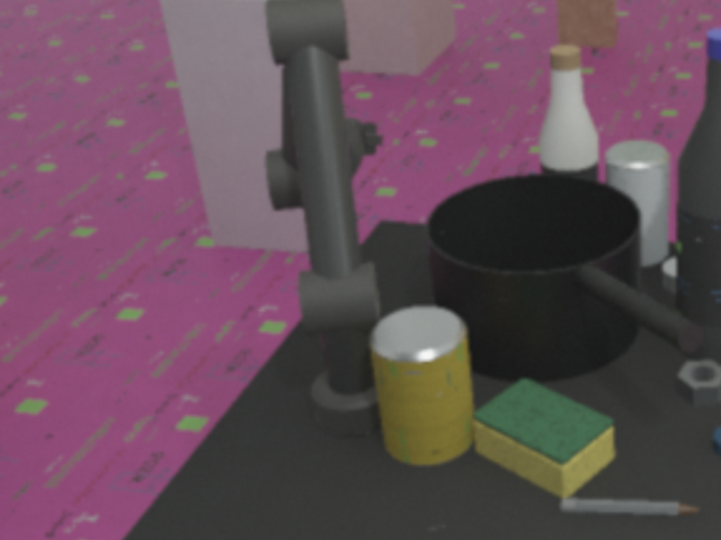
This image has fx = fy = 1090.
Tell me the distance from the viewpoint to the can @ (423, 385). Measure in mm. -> approx. 858 mm
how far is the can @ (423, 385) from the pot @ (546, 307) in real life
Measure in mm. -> approx. 144 mm
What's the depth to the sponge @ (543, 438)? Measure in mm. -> approx. 847 mm
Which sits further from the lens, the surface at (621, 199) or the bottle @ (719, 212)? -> the surface at (621, 199)
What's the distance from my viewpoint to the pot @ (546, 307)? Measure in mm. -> approx. 934 mm
